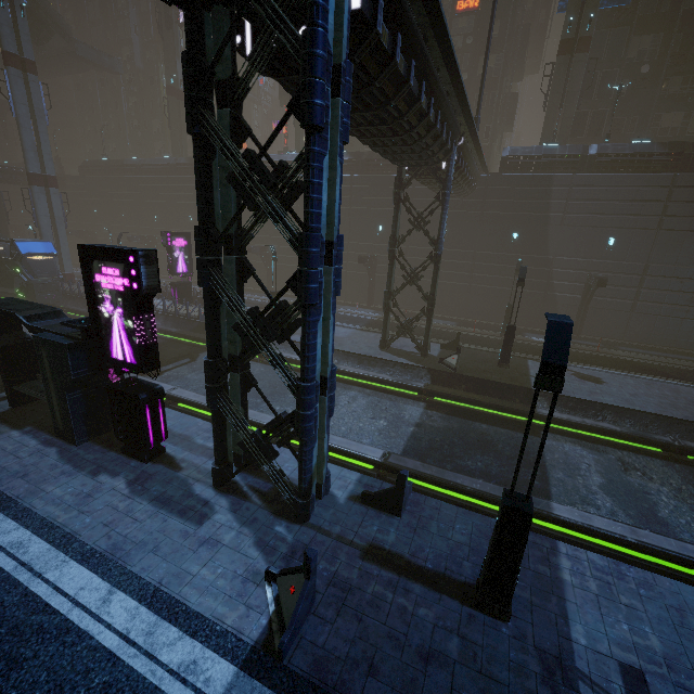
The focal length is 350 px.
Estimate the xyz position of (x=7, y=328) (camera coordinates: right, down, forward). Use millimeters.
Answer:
(-12261, -684, 12516)

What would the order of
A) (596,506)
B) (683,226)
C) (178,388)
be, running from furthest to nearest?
(683,226), (178,388), (596,506)

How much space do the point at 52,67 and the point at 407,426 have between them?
2738 inches

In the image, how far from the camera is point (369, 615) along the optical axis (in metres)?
6.47

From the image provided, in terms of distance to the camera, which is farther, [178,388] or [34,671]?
[178,388]

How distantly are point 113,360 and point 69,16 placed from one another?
251 feet

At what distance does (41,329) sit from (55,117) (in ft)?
257

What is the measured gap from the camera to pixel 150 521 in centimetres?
820

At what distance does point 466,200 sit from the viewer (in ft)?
95.5

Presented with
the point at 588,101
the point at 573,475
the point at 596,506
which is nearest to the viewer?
the point at 596,506

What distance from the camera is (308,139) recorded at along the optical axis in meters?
5.91

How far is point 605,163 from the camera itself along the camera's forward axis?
25.3 m

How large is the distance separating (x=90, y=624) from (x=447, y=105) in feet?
58.2

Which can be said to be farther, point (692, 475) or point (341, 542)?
point (692, 475)

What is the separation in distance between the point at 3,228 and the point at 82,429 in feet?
141

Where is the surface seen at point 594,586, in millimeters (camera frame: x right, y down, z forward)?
(5216, 5033, 7305)

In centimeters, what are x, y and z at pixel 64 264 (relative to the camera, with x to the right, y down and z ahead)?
(-2831, -831, 3478)

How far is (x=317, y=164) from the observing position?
19.8 ft

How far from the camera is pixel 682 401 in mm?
16703

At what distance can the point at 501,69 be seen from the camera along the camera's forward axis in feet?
113

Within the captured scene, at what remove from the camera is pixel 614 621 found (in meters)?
6.63

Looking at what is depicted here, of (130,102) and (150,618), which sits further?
(130,102)

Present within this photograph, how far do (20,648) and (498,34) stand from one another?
50.1 m
